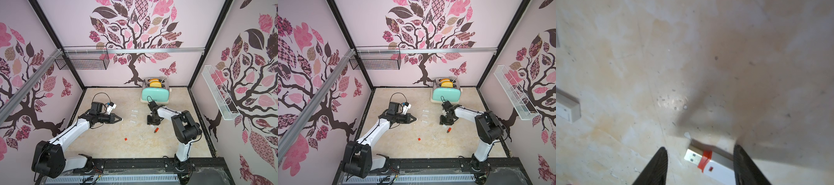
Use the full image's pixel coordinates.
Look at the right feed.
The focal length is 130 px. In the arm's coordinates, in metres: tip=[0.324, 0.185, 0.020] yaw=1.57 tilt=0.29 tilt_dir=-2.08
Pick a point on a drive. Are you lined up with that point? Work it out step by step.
Drive: pixel (716, 165)
Going straight down, the gripper lands at: (704, 142)
Gap right in the picture ~ 0.011 m
Gap up in the picture ~ -0.016 m
Picture right, in the arm's axes = (cos(yaw), sin(yaw)) = (cos(1.57), sin(1.57)) = (0.001, 1.000)
Picture up, in the arm's axes = (-sin(yaw), cos(yaw)) = (-1.000, 0.001)
Move = gap right * picture right + gap up * picture up = 0.011 * (0.001, 1.000) + (-0.016) * (-1.000, 0.001) = (0.016, 0.011) m
Goal = tip + move = (0.324, 0.185) + (0.016, 0.011) = (0.340, 0.196) m
Distance to move = sqrt(0.016**2 + 0.011**2) = 0.019 m
Lined up (within 0.02 m)? 0.019 < 0.02, so yes
